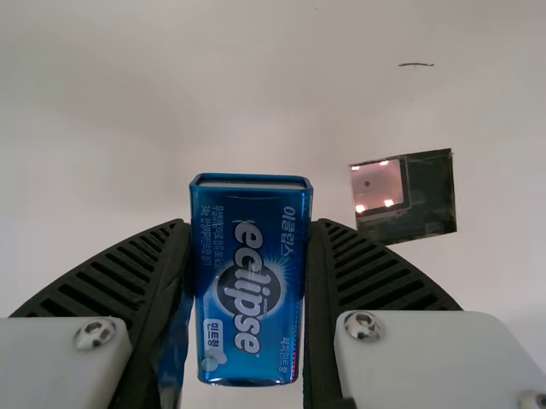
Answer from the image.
* **the blue box at (252, 281) depth value:** 11 centimetres
* **deeper of the spot at pixel (480, 63) and the spot at pixel (346, 241):** the spot at pixel (480, 63)
* **lens-to-spot at pixel (21, 266) distance:** 21 centimetres
* **the spot at pixel (537, 158) depth value:** 22 centimetres
* **distance the spot at pixel (537, 158) to the blue box at (252, 281):** 22 centimetres
* **straight-line distance the spot at pixel (480, 63) to the spot at pixel (251, 299):** 21 centimetres
* **the spot at pixel (383, 46) to the spot at pixel (21, 266) straight line:** 27 centimetres
